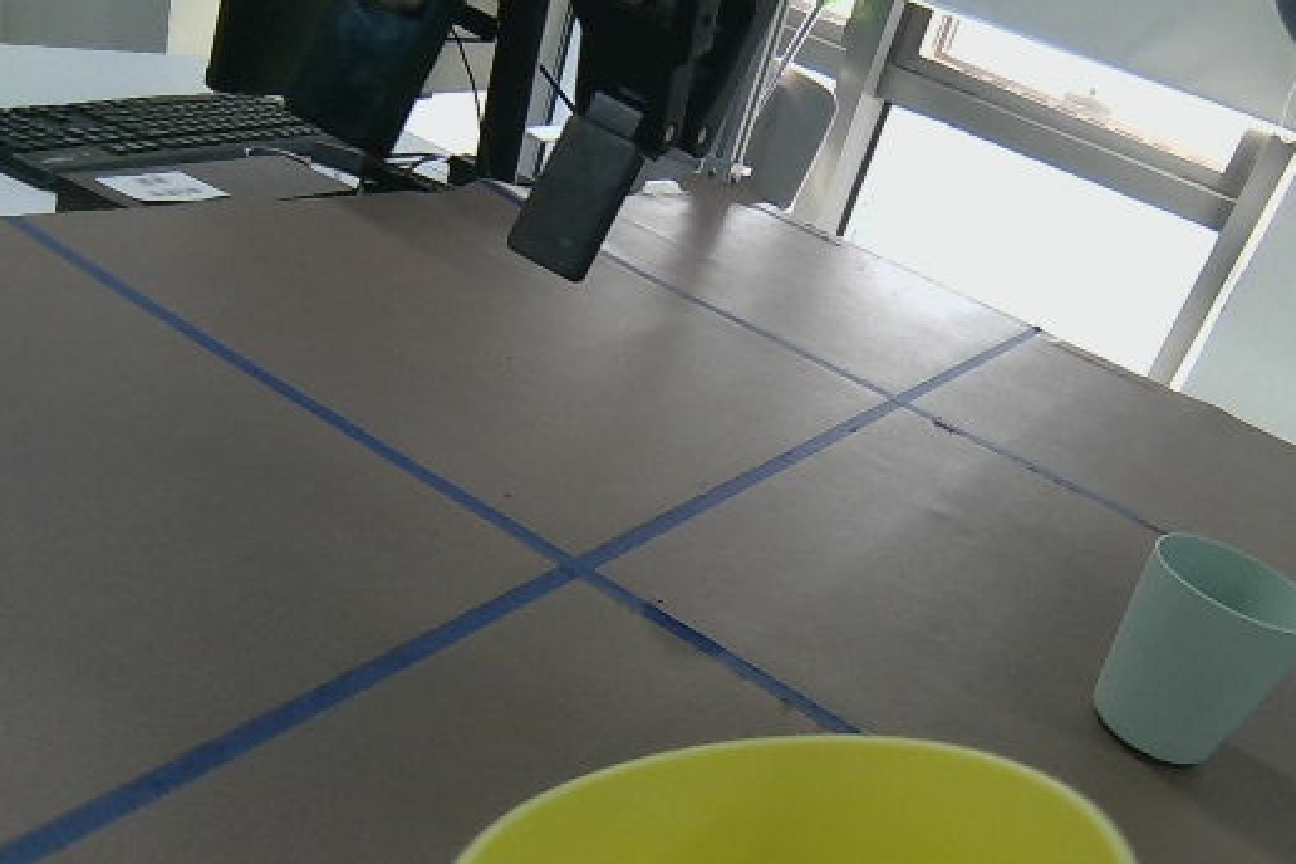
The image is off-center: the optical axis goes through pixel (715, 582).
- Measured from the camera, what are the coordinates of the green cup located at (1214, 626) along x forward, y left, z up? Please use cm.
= (47.7, -20.4, -1.8)
